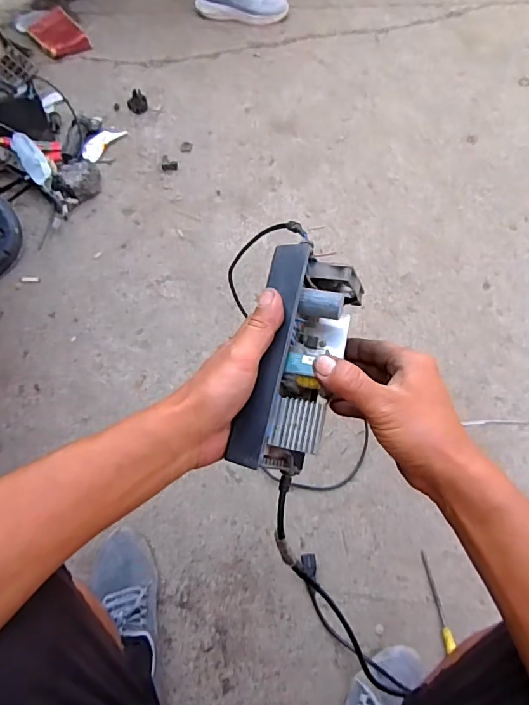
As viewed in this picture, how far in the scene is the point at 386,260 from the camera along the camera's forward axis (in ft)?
3.488

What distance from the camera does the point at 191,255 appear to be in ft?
3.515

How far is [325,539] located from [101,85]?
4.337 ft

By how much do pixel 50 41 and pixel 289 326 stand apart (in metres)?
1.474

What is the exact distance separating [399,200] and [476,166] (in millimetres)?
229

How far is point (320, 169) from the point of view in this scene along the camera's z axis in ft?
3.855

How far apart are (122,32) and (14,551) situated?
1.607 metres

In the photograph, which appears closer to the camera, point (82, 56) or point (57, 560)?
point (57, 560)

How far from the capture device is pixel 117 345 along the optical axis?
94.3 centimetres

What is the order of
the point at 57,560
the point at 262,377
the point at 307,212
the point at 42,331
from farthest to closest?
the point at 307,212 → the point at 42,331 → the point at 262,377 → the point at 57,560

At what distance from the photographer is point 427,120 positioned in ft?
4.072

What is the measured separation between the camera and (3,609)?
0.276m

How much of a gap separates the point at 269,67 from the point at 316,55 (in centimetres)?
14.3

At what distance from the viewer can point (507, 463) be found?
85.2 cm

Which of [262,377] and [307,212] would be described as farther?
[307,212]

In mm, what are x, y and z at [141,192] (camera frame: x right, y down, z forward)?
(-304, -397, 1137)

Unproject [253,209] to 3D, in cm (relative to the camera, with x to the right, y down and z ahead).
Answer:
(-2.7, -34.7, 111.4)

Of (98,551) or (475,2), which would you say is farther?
(475,2)

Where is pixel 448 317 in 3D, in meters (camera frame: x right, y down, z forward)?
(0.398, -0.076, 0.989)

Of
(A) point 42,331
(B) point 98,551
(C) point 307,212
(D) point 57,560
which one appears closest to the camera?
(D) point 57,560

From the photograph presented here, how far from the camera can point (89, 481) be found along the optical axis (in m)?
0.293

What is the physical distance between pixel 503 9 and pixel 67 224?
4.813ft

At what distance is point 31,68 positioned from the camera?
110.7 centimetres
